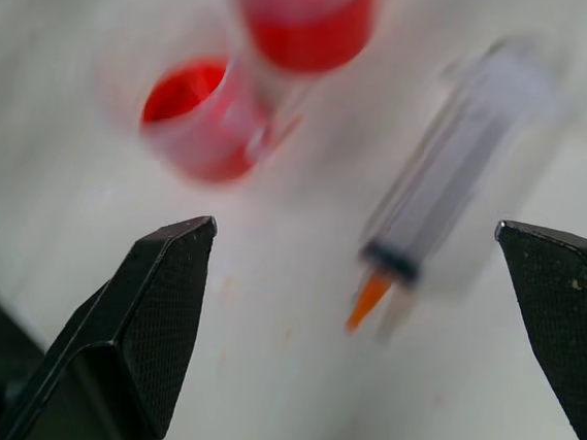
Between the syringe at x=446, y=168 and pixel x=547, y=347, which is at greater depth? the syringe at x=446, y=168
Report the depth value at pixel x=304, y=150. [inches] 10.3 inches
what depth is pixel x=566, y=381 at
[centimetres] 7.7 centimetres
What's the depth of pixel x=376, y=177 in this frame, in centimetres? 24.9 centimetres
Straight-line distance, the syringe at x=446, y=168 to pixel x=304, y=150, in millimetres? 87 millimetres
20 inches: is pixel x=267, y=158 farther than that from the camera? no
